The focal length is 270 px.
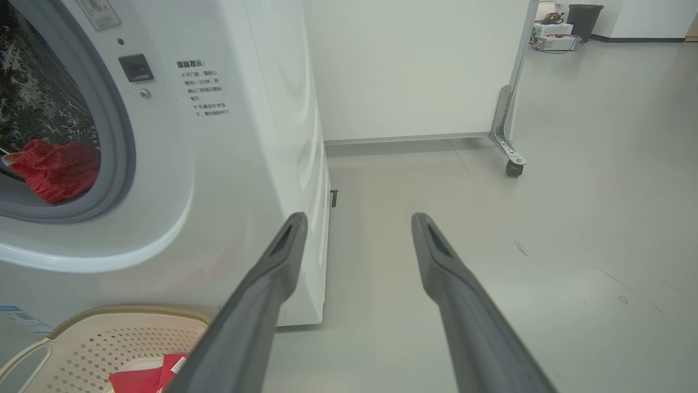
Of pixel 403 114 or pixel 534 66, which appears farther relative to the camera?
pixel 534 66

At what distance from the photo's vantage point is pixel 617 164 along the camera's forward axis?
827 millimetres

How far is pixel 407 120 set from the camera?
2.966 feet

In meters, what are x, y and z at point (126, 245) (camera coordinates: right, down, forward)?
(-0.299, 0.067, 0.353)

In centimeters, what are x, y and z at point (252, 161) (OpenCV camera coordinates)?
(-9.3, -3.3, 26.1)

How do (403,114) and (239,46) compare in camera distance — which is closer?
(239,46)

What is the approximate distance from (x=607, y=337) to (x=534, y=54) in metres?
2.29

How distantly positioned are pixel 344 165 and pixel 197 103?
29.11 inches

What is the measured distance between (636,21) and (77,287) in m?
3.62

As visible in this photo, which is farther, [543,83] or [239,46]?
[543,83]

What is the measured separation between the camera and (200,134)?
24.0 cm

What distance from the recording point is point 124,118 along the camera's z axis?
0.24 metres

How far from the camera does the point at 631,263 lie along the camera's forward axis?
1.790 feet

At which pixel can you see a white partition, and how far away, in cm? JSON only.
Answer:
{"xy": [414, 65], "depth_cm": 79.5}

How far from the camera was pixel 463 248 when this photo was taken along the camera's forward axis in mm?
622

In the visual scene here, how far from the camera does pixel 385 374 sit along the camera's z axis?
1.408 feet

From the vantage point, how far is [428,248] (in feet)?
0.29

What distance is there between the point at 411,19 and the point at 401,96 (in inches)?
8.31
